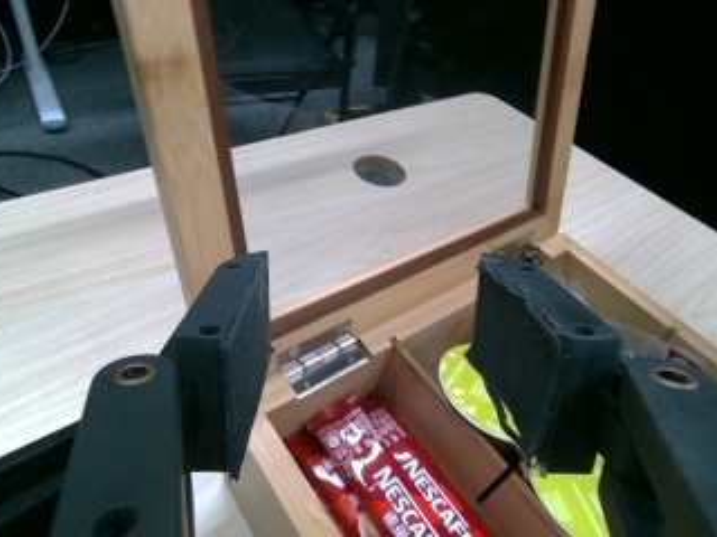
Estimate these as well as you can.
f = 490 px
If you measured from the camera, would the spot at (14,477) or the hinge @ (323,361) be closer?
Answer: Going with the spot at (14,477).
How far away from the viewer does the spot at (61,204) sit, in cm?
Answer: I'd say 34.6cm.
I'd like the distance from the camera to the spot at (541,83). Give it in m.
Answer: Roughly 0.257m from the viewpoint.
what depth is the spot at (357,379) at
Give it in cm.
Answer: Around 22.0cm.
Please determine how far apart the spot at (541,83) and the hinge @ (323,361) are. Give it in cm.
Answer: approx 18.2cm
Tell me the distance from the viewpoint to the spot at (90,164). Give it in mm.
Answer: Roughly 1366mm.
